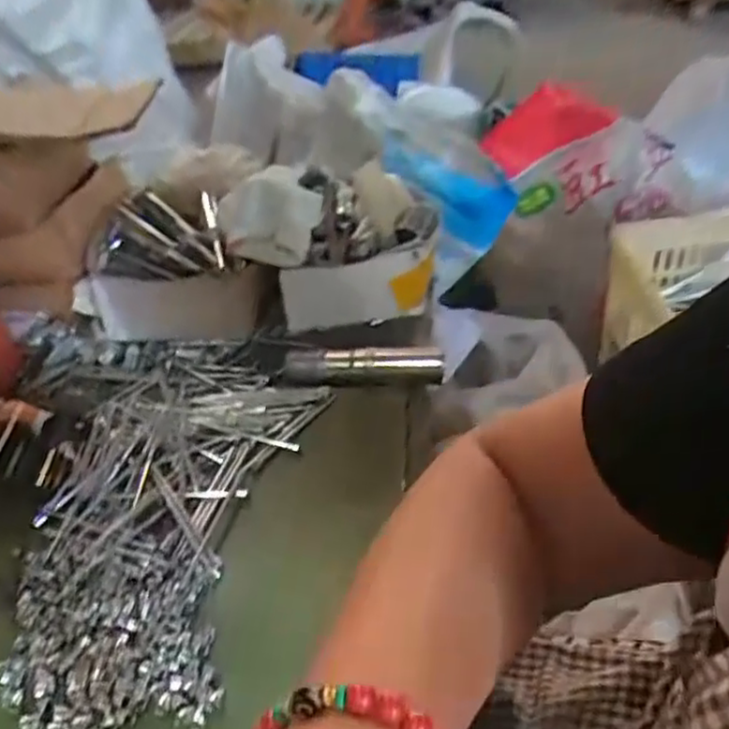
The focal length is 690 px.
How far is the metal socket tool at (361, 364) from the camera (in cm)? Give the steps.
Edge pixels: (280, 368), (444, 364)
True size across the view ≈ 12.7 cm
Apparent size = √((444 − 280)² + (368 − 364)²) = 164 px
Depth = focal length × true size / apparent size = 690 × 12.7 / 164 = 53.4 cm
